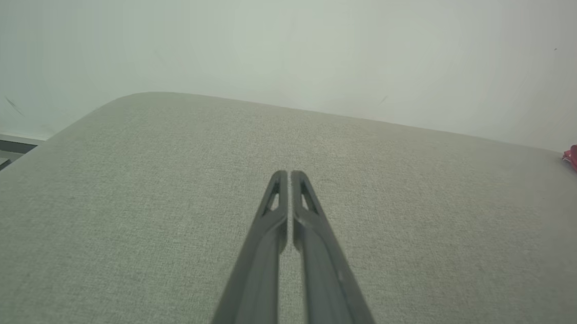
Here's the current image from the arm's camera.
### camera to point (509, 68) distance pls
Somewhere near 63.7 cm.

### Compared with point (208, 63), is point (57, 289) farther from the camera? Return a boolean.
false

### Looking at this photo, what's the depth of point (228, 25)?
It's roughly 58.7 cm from the lens.

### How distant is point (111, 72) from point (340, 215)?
71.4 cm or so.

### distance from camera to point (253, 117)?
Around 41.3 cm.

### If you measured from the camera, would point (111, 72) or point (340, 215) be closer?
Looks like point (340, 215).

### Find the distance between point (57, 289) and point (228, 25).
The distance is about 59.6 cm.

